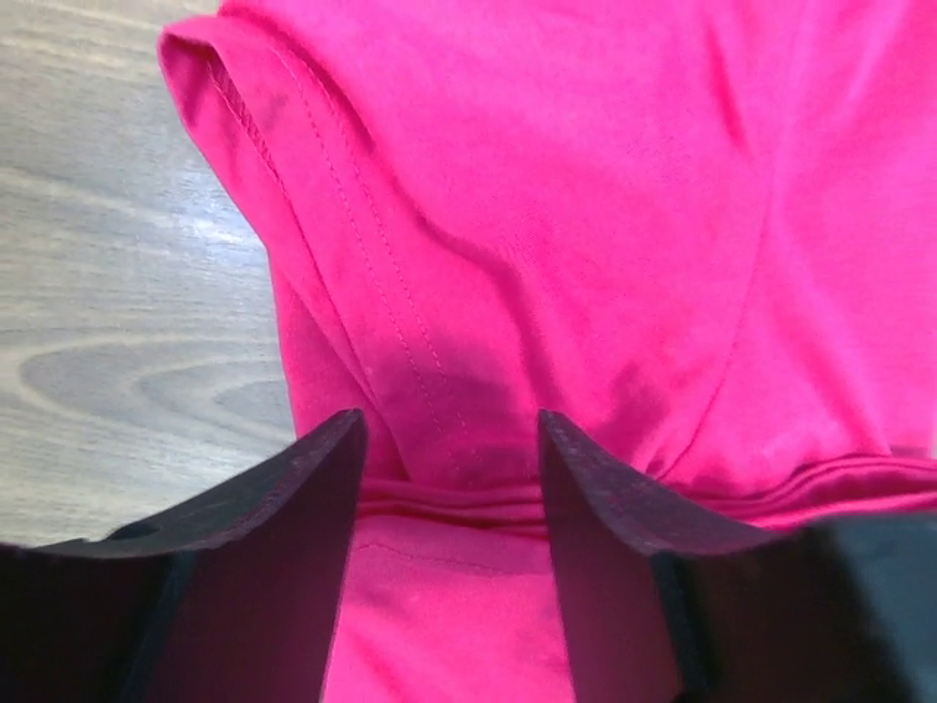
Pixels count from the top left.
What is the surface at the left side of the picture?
It is a greyish surface with a wood-grain pattern.
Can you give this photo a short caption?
A robot gripper reaches over a bright pink garment lying on a wood-grain surface.
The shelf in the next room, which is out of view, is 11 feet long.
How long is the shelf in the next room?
11 feet
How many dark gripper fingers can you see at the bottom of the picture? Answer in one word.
Two
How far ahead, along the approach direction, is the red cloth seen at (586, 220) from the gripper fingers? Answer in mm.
51 mm.
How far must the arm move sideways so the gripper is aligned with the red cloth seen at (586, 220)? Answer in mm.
Right 38 mm.
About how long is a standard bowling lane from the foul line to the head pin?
It is about 60 feet, or roughly 18.3 metres, long.
